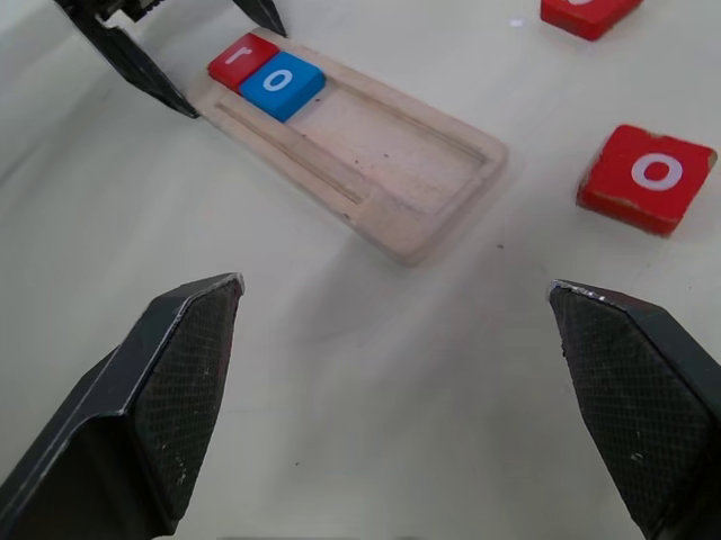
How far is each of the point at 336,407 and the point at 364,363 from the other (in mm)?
16

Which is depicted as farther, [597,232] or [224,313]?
[597,232]

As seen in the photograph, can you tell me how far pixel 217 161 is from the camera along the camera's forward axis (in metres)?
0.21

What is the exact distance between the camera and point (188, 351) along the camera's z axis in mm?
72

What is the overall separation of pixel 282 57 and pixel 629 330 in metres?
0.20

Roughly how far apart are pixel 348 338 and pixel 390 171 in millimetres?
69

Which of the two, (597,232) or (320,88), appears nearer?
(597,232)

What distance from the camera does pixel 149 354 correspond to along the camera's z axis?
0.06 m

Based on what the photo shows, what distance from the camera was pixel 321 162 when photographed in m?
0.19

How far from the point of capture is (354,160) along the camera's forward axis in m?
0.18

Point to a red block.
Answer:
(586, 12)

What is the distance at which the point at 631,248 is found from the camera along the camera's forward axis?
13.7cm

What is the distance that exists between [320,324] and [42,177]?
19.4 centimetres

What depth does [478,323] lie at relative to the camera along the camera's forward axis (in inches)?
5.45

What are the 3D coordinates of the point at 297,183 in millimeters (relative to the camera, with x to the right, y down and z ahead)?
(-24, -36, 185)

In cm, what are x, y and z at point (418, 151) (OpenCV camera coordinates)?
(2.5, -4.7, 17.6)

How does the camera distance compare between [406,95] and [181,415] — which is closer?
[181,415]

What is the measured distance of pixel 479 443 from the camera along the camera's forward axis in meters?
0.12
